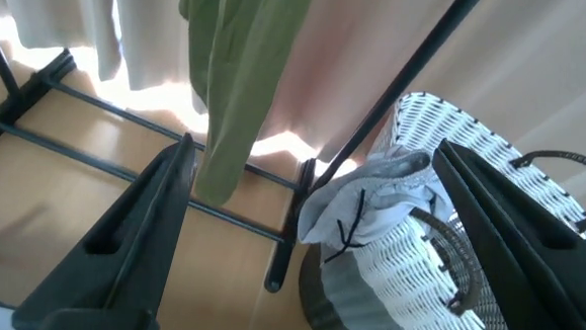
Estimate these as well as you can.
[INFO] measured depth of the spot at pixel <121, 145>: 78.3 cm
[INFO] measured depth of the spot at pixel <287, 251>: 77.2 cm
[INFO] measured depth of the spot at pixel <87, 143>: 76.1 cm
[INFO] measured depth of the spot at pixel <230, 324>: 67.0 cm
